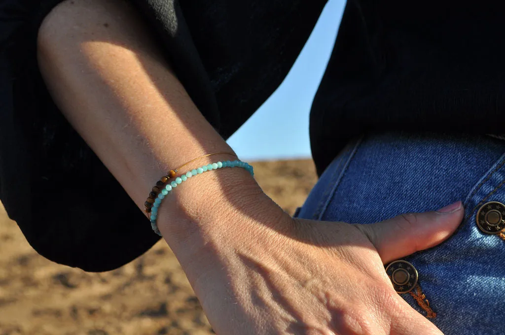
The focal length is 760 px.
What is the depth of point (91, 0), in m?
0.396
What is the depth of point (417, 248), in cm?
39.4
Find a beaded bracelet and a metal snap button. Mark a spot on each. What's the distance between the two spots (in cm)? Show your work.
Beaded bracelet: at (189, 175), depth ≈ 38.0 cm
Metal snap button: at (402, 276), depth ≈ 39.4 cm
Offset across the image ≈ 12.2 cm
Depth offset = 39.4 − 38.0 = 1.4 cm
Straight-line distance = √(offset across the image² + depth offset²) = √(12.2² + 1.4²) = 12.3 cm
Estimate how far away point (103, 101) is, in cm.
38.8
